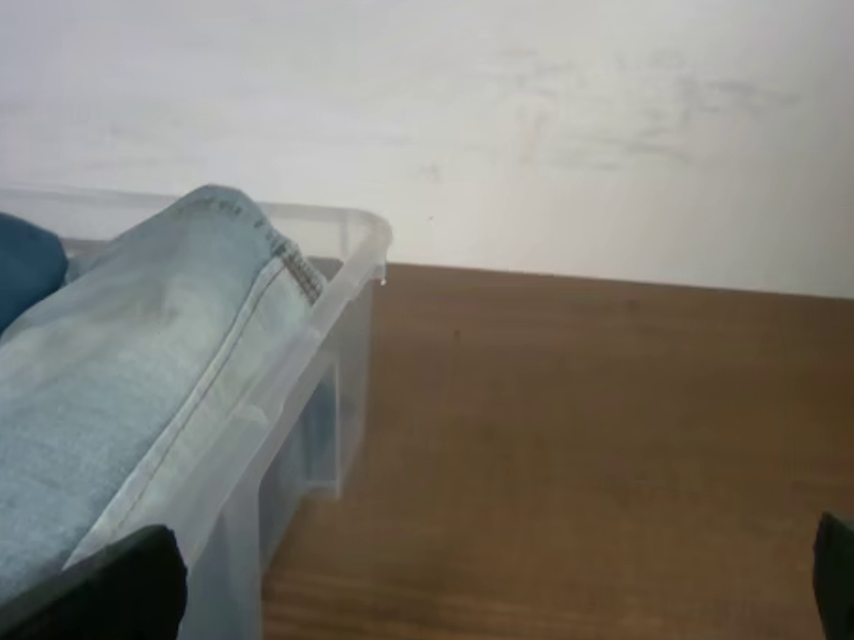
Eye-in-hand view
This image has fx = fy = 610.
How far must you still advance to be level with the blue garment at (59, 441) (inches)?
Estimated 3.3 in.
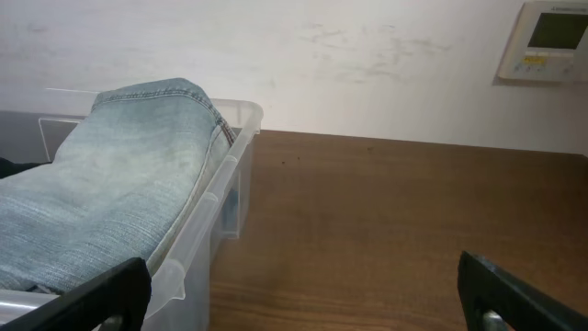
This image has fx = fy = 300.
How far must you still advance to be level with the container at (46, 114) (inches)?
Estimated 11.5 in.
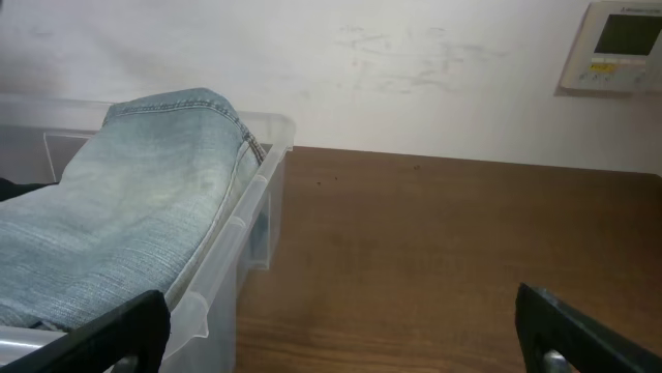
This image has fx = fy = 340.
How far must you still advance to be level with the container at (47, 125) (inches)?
Estimated 11.5 in.
